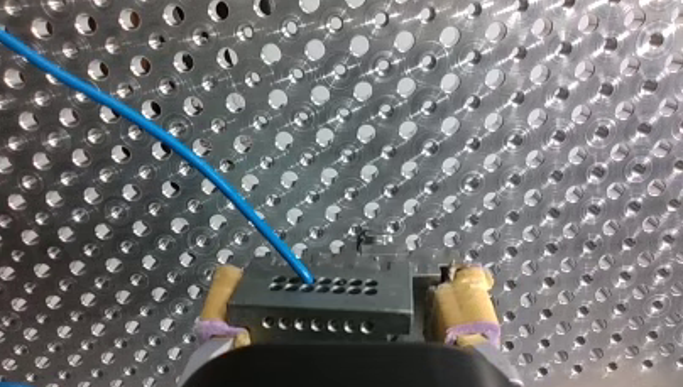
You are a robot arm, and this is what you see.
Q: Is it the spot at pixel 85,44 or the spot at pixel 666,338 that's farther from the camera? Tell me briefly.
A: I'd go with the spot at pixel 666,338.
Q: How far away does the spot at pixel 611,173 sit from the point where this was shot? Tell me briefly.
A: About 9.9 inches.
Q: At what distance from the camera does the spot at pixel 212,164 appear? Tell me briefly.
A: 9.9 inches or so.
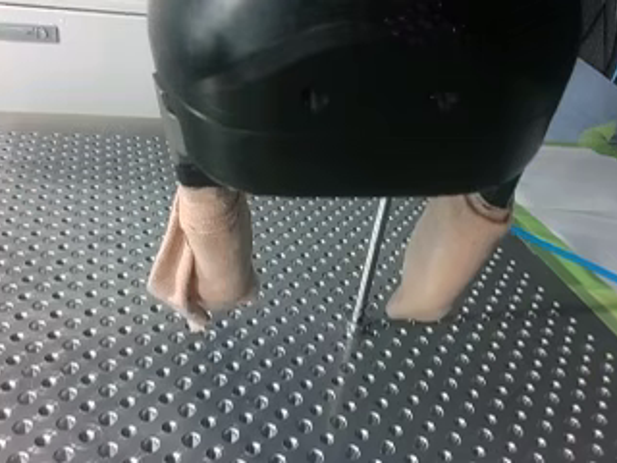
Q: Is it the thin metal post near 371,261 or the spot at pixel 573,108 that's farther from the camera? Tell me briefly.
A: I'd go with the spot at pixel 573,108.
Q: How far away does the spot at pixel 592,423 sit from the point where this was shot? Tell me briefly.
A: About 13.7 inches.
Q: At what distance from the camera does the spot at pixel 392,332 appear? Tell me briefly.
A: 15.5 inches or so.
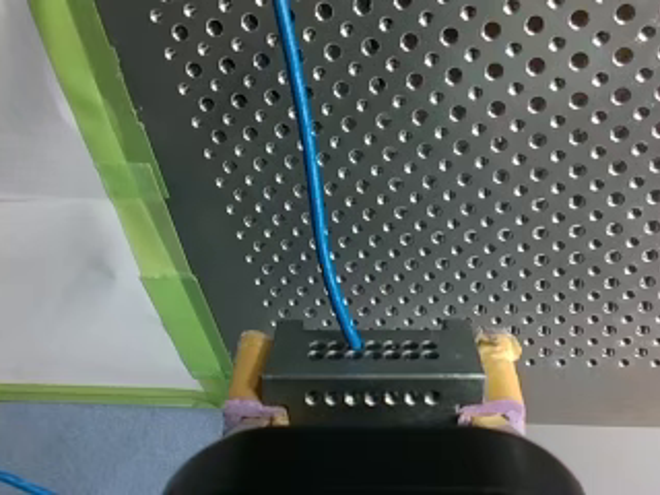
Q: Is it the grey perforated connector near 372,397 or the perforated table near 597,186 that's farther from the camera? Tell me briefly.
A: I'd go with the perforated table.
Q: How far away does the spot at pixel 322,106 sit from the point where this was shot? Tell me briefly.
A: About 13.5 inches.
Q: At what distance from the camera does the spot at pixel 440,170 appear? Tell me briefly.
A: 13.8 inches or so.
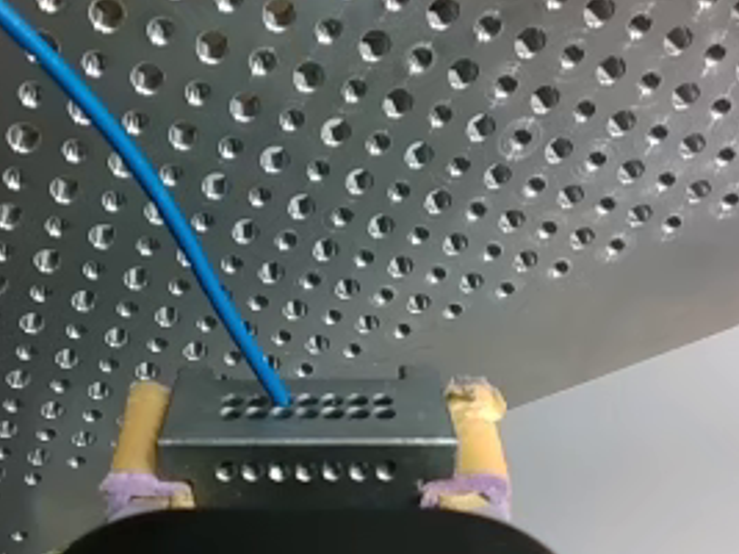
Q: Is it the spot at pixel 253,314 or the spot at pixel 596,367 that's farther from the camera? Tell me briefly.
A: I'd go with the spot at pixel 596,367.
Q: How far away does the spot at pixel 192,286 sit from the point where this was shot? Tell me briefly.
A: About 10.9 inches.
Q: At what distance from the camera does the spot at pixel 637,112 appear? Tell me briefly.
A: 10.5 inches or so.
